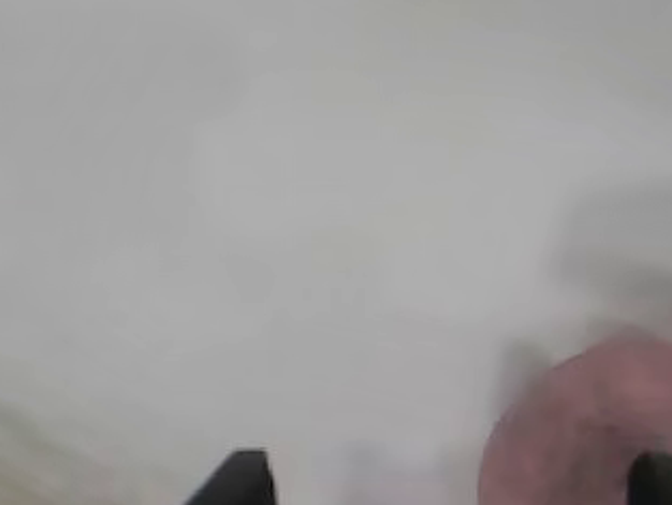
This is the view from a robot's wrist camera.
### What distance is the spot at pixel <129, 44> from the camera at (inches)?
12.9 inches from the camera.

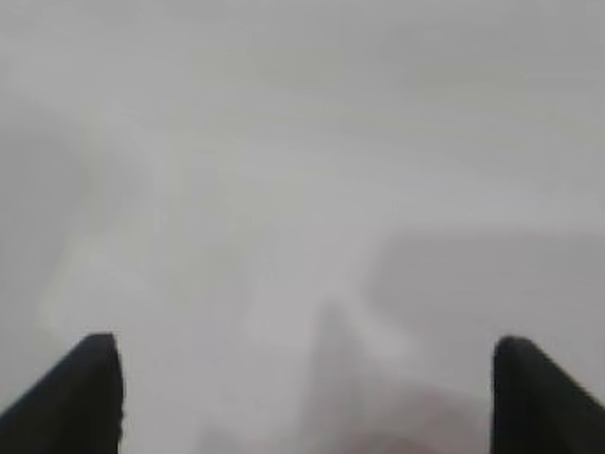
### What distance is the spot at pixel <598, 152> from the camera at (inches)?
10.7 inches from the camera.

